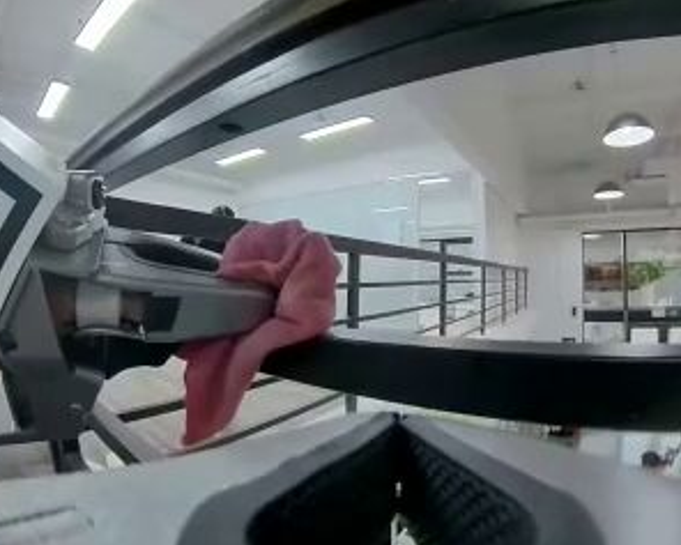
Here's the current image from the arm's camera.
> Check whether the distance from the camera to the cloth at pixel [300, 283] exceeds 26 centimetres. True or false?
false
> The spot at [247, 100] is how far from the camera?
22.8 centimetres.
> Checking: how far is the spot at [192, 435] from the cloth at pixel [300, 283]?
~11.8 centimetres
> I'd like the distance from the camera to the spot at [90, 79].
Roughly 373.1 centimetres from the viewpoint.
